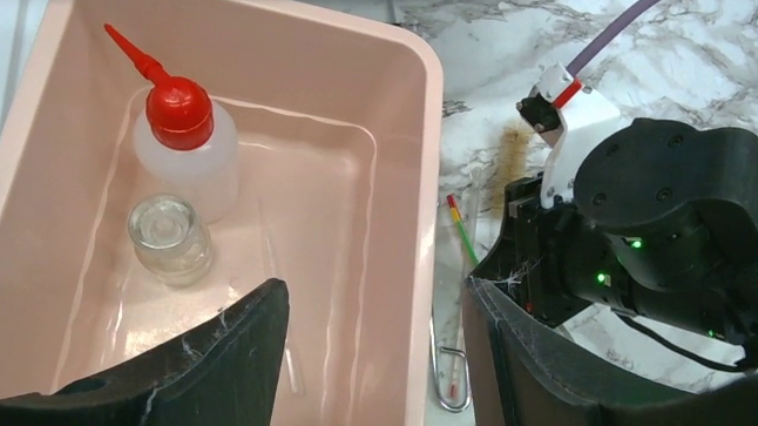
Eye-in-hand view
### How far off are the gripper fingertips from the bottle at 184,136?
0.17m

